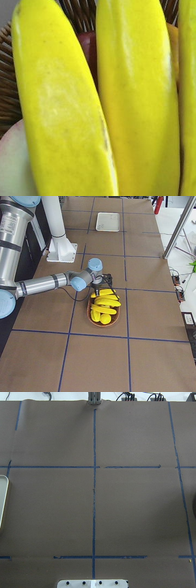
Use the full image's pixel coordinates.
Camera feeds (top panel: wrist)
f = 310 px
Seen from the camera, point x=13, y=113 lies further off than point x=98, y=131 by about 110 mm.
Seen from the camera, point x=77, y=60 lies at a depth of 145 mm.
In this photo, of point x=19, y=193 and point x=36, y=56, the one closer to the camera is point x=36, y=56.
Point x=99, y=134 sits 135 mm from the camera.
